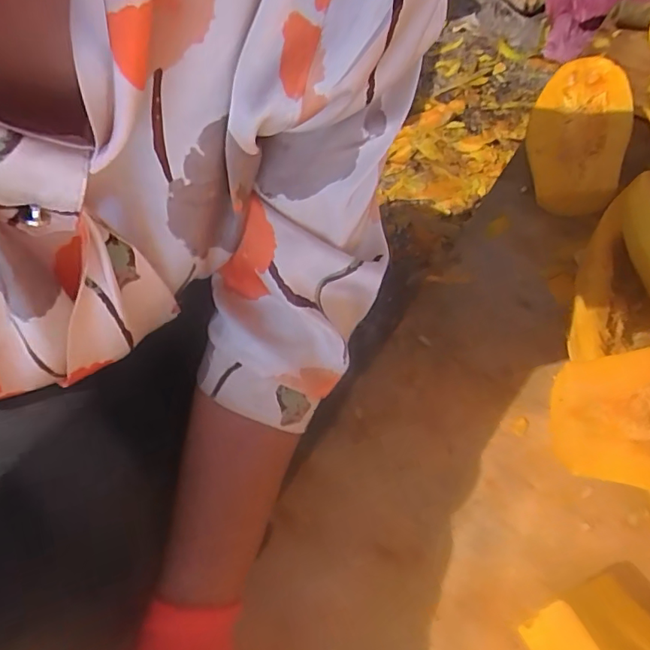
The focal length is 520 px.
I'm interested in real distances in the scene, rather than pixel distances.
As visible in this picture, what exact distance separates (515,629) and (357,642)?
0.103 m

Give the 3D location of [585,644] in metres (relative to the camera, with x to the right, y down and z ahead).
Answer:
(0.135, 0.166, 0.263)

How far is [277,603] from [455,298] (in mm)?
301

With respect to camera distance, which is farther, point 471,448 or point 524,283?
point 524,283

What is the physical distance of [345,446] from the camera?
407 millimetres

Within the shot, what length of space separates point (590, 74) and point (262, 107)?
0.505m

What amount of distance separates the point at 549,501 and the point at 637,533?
0.062m

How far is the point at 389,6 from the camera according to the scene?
183mm

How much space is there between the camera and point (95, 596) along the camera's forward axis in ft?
0.807

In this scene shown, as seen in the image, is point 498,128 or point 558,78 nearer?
point 558,78

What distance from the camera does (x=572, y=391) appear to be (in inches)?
12.13

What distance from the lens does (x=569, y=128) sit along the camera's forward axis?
0.557 metres

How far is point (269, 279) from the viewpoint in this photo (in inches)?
10.79

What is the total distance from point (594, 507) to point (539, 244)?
276 mm

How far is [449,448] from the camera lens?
40.9 cm

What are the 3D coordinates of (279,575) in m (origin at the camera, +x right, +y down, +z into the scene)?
(-0.031, 0.172, 0.357)

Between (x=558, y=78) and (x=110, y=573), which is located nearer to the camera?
(x=110, y=573)

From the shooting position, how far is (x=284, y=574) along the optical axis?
14.04 inches

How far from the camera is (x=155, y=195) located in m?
0.241

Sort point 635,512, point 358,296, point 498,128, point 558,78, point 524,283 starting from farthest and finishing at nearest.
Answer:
1. point 498,128
2. point 558,78
3. point 524,283
4. point 635,512
5. point 358,296

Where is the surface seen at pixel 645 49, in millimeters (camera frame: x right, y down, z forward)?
(426, -366, 689)

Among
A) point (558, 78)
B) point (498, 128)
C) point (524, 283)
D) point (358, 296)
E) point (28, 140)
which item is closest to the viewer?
point (28, 140)

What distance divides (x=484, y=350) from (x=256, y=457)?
0.824ft
